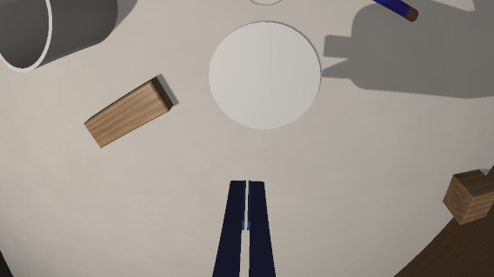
Question: Along the approach direction, how far must the gripper still advance to reach the mug? Roughly is fine.
Answer: 61 mm

Question: Measure how far the coaster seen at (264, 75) is from the gripper's fingertips. Roughly is fine.
Answer: 136 mm

Question: Sideways and up-down adjustment to point the claw at the mug? Roughly is fine.
Answer: left 119 mm, up 83 mm

